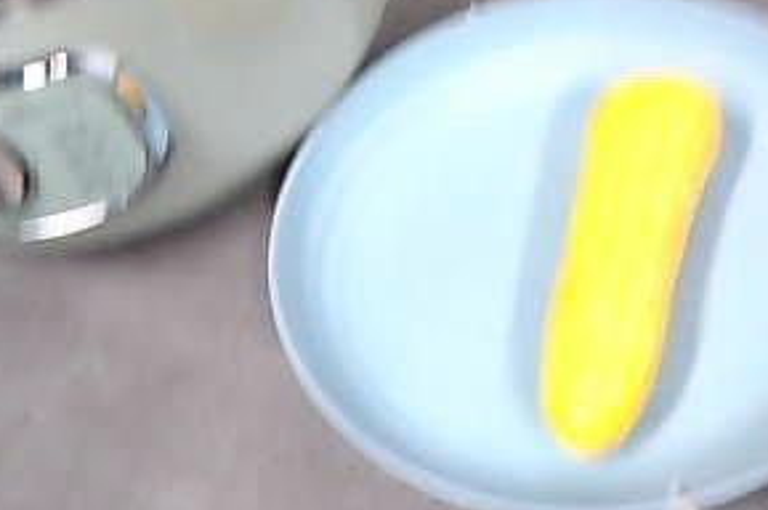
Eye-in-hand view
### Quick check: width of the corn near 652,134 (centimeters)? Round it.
3cm

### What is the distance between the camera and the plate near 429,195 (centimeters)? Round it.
43cm

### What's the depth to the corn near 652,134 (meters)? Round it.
0.38m

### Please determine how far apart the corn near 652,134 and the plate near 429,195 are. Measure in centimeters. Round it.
8cm

